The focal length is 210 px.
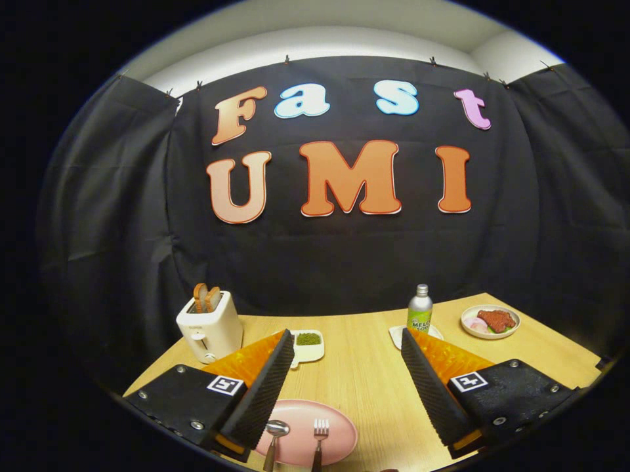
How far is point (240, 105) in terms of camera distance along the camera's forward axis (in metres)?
0.712

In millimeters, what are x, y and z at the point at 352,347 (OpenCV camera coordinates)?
(87, 324, 472)

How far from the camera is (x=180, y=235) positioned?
0.825 metres

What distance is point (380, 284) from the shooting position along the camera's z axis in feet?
2.434

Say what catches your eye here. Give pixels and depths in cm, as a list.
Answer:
- toaster (210, 326): 39.5 cm
- small white dish (307, 345): 48.0 cm

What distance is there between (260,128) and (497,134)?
99.3 cm

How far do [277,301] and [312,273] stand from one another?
20.9cm

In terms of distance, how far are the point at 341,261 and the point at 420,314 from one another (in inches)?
14.77

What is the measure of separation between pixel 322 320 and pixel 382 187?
0.544 metres

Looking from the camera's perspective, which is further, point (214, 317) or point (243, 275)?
point (243, 275)

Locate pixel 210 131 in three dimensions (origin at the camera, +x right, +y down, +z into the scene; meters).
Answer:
(-0.469, -0.513, 0.742)

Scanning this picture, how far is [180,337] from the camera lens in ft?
2.438

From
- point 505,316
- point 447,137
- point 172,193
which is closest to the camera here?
point 505,316

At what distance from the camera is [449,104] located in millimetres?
585

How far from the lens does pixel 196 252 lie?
0.832 m

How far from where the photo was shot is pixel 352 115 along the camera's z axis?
65.8cm

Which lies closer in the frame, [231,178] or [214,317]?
[214,317]

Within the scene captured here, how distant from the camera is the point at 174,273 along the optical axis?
0.813 metres
